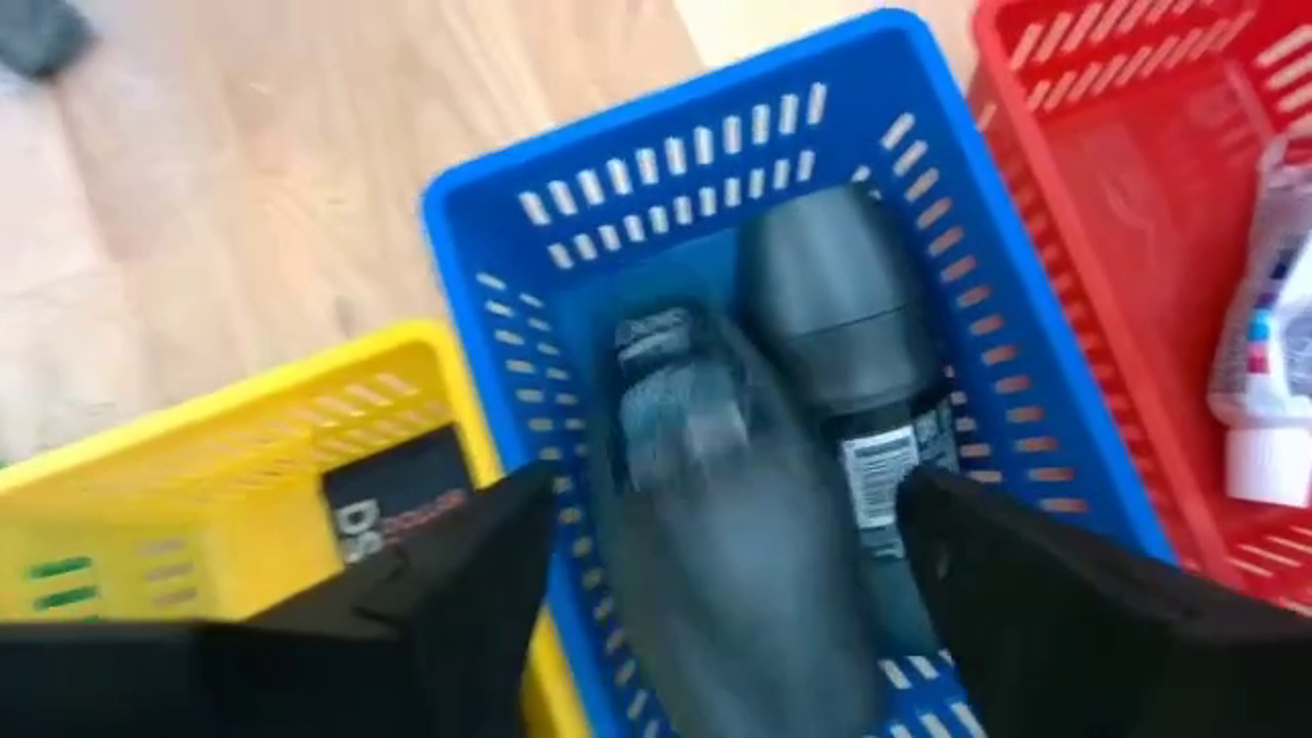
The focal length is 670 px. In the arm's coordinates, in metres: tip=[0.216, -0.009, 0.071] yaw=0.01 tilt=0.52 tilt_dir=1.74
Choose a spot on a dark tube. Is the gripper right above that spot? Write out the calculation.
Dark tube: pixel (718, 515)
Spot straight below the gripper: (724, 485)
Gap right in the picture ≈ -0.001 m
Gap up in the picture ≈ -0.006 m
Picture right, in the arm's axes = (cos(yaw), sin(yaw)) = (cos(0.01), sin(0.01)) = (1.000, 0.010)
Picture up, in the arm's axes = (-sin(yaw), cos(yaw)) = (-0.010, 1.000)
Move = gap right × picture right + gap up × picture up = -0.001 × (1.000, 0.010) + (-0.006) × (-0.010, 1.000) = (-0.001, -0.006) m
Target = tip + move = (0.216, -0.009) + (-0.001, -0.006) = (0.215, -0.015) m
Distance to move = √((-0.001)² + (-0.006)²) = 0.006 m
Lined up (within 0.02 m)? 0.006 < 0.02, so yes
